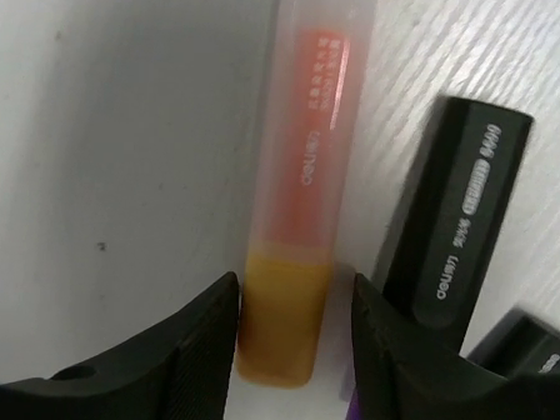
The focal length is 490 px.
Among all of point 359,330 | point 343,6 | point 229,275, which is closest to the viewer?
point 359,330

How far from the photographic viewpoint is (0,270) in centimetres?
15.8

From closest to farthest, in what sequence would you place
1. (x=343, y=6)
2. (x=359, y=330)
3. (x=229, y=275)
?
(x=359, y=330)
(x=343, y=6)
(x=229, y=275)

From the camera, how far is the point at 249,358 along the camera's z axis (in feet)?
0.460

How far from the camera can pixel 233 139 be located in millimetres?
140

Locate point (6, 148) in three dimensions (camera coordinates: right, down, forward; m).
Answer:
(-0.079, -0.018, 0.147)

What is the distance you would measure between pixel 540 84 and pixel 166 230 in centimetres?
11.3

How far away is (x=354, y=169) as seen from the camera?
139 millimetres

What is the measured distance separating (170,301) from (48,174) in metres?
0.052

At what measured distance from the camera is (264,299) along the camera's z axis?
5.31 inches

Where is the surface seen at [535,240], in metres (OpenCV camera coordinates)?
(0.076, 0.009, 0.139)

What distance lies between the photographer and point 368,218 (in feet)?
0.466

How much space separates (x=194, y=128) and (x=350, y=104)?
44 mm

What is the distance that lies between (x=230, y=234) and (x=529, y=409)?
0.398ft

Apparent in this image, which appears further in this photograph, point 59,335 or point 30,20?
point 59,335

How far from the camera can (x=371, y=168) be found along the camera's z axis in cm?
13.8

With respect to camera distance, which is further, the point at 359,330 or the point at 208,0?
the point at 208,0

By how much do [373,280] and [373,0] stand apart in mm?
78

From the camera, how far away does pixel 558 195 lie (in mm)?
135

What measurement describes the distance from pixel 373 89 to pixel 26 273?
12.0cm

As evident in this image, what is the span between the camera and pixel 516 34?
0.409ft

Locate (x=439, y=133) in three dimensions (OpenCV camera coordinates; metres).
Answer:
(0.043, -0.021, 0.130)
